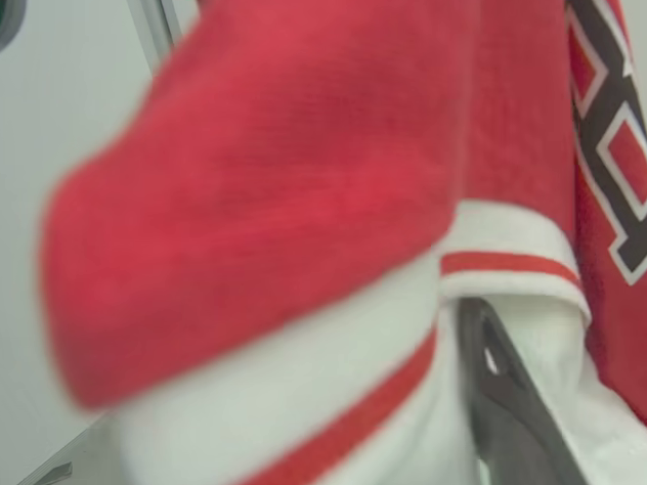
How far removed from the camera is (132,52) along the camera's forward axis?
0.89m

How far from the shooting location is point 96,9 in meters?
0.83

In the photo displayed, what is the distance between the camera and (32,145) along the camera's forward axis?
772mm

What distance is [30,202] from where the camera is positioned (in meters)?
0.77

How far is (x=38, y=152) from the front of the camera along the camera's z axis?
77.9 centimetres

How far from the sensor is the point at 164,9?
971 millimetres

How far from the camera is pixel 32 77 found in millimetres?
766

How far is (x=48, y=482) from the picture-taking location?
0.88 meters

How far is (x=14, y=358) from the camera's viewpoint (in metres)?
0.76
